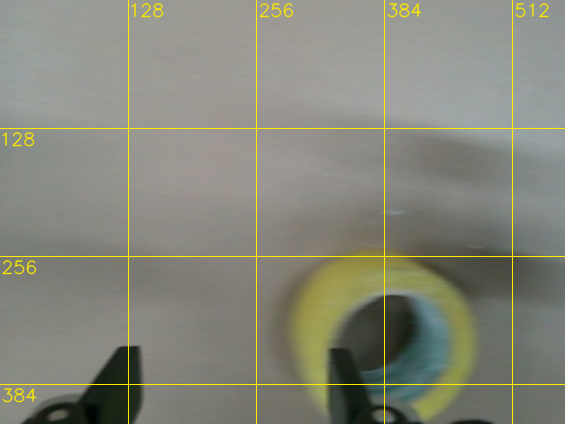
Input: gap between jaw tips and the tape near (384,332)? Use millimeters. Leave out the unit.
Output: 189
